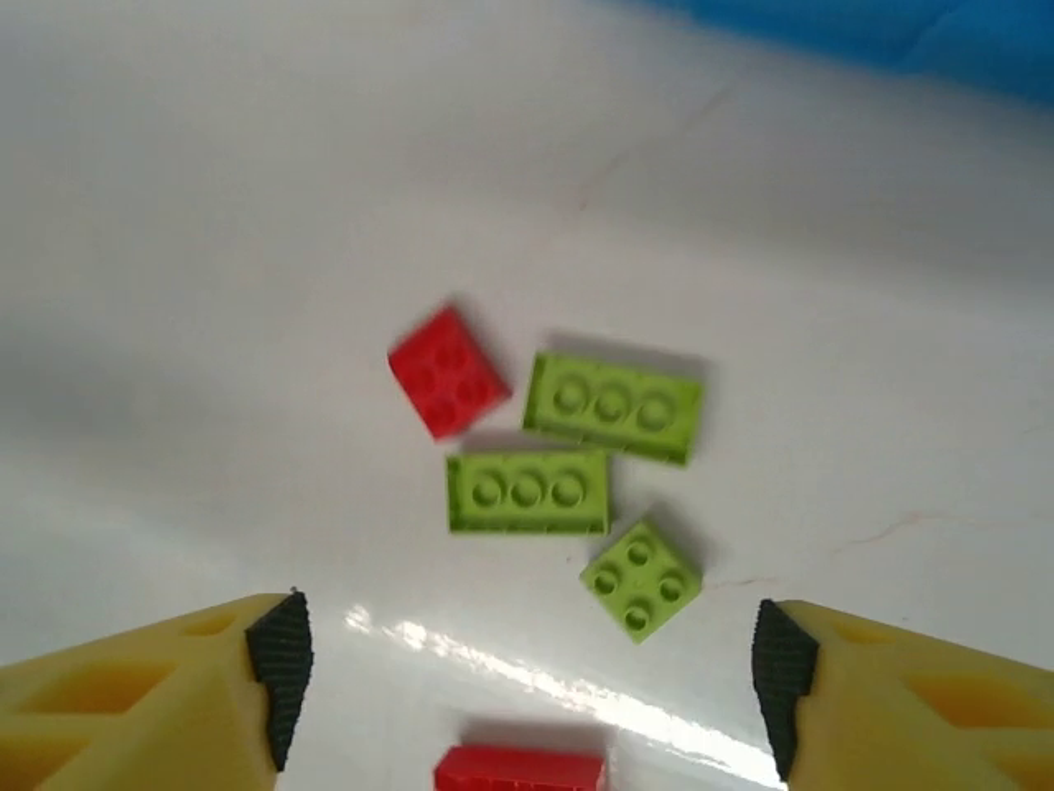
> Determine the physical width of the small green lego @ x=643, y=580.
3.3 cm
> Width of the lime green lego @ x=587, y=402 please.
3.0 cm
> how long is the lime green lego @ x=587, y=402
6.4 cm
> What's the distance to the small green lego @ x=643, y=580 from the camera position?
22.8 cm
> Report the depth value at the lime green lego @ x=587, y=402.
24.3 cm
